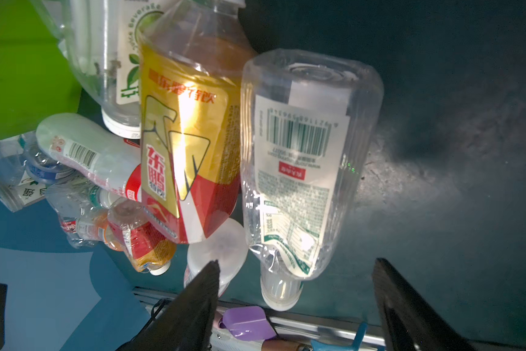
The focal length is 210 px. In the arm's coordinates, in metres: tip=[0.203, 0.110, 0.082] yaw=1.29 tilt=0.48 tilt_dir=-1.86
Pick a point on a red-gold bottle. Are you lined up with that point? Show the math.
Red-gold bottle: pixel (186, 145)
Where the gripper would land: (308, 234)
Error right in the image ≈ -0.071 m
Error up in the image ≈ 0.040 m
Image right, in the arm's axes = (cos(yaw), sin(yaw)) = (cos(1.29), sin(1.29)) = (0.277, 0.961)
Image up, in the arm's axes = (-sin(yaw), cos(yaw)) = (-0.961, 0.277)
Move = error right × image right + error up × image up = -0.071 × (0.277, 0.961) + 0.040 × (-0.961, 0.277) = (-0.058, -0.057) m
Goal = tip + move = (0.203, 0.110) + (-0.058, -0.057) = (0.145, 0.053) m
Length of the move = √((-0.058)² + (-0.057)²) = 0.081 m
Lined up (within 0.02 m)? 0.081 ≥ 0.02, so no
